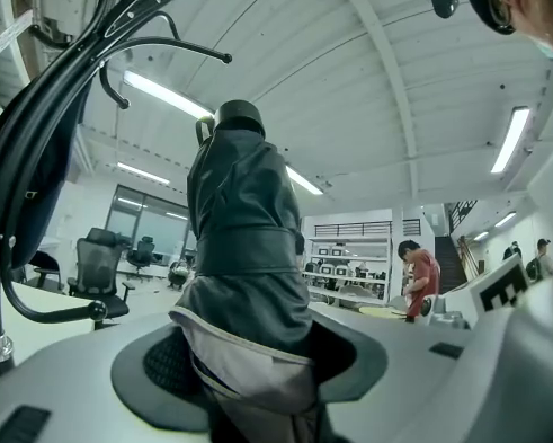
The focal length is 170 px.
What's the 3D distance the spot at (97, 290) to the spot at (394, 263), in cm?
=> 470.8 centimeters
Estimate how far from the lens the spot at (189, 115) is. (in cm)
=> 191.5 centimeters
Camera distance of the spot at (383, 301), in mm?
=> 2961 millimeters
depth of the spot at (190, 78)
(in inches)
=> 54.2 inches
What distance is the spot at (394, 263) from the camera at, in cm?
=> 318.5 centimeters
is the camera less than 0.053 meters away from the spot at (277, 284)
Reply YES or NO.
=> NO
